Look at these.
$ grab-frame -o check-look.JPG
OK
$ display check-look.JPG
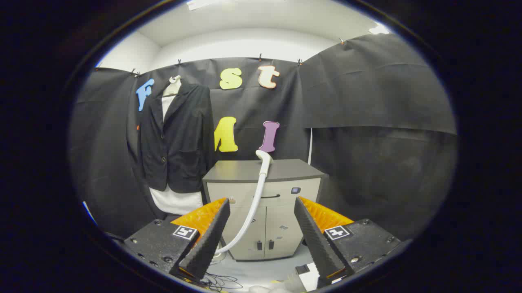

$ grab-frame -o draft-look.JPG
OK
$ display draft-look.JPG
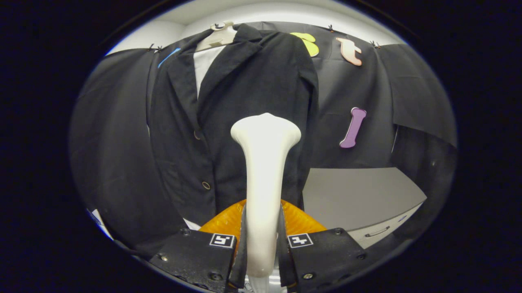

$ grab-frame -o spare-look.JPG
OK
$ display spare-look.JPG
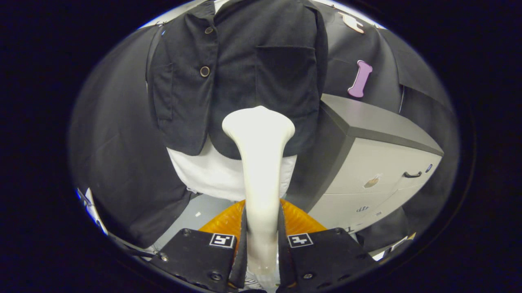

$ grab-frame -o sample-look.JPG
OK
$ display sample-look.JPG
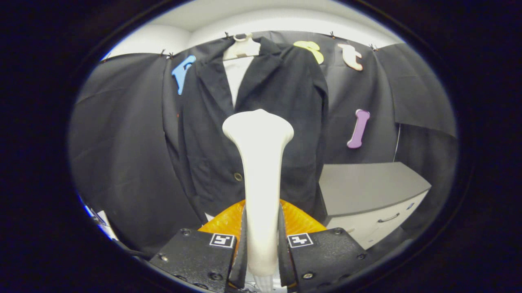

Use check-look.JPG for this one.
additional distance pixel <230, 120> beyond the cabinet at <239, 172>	42 centimeters
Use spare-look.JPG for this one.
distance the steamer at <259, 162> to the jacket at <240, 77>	17 centimeters
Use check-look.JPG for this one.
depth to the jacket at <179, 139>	53 centimeters
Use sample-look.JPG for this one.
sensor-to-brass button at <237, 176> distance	31 centimeters
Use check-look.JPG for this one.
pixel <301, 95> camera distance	101 centimeters
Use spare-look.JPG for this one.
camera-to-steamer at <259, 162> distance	12 centimeters
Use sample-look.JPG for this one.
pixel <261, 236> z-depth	9 centimeters
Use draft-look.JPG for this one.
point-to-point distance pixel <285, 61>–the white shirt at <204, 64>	18 centimeters
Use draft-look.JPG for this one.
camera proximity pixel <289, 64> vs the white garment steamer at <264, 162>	The white garment steamer at <264, 162>
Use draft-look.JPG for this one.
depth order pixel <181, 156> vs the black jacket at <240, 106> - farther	Pixel <181, 156>
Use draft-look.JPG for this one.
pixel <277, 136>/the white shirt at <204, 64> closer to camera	Pixel <277, 136>
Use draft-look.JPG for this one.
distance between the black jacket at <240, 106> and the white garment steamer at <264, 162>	15 centimeters
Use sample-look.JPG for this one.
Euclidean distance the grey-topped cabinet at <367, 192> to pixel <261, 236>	37 centimeters
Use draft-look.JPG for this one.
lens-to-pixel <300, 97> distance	22 centimeters
